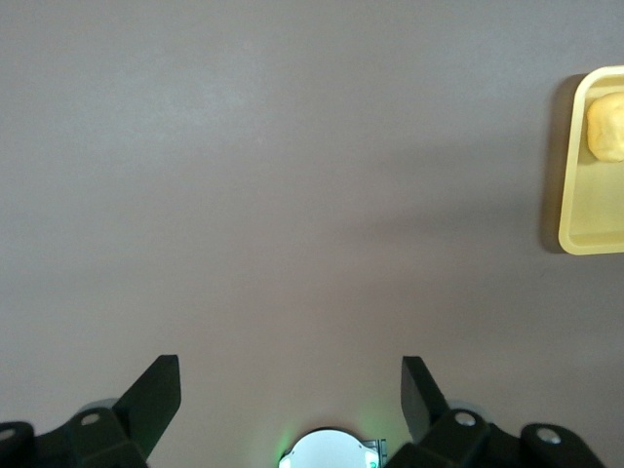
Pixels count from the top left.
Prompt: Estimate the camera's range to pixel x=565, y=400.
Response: 64.7 cm.

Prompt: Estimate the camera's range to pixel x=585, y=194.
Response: 55.5 cm.

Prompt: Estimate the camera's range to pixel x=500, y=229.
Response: 57.4 cm.

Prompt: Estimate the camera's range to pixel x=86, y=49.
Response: 52.3 cm.

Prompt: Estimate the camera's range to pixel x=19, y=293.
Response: 62.8 cm.

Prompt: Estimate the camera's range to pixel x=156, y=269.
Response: 60.9 cm.

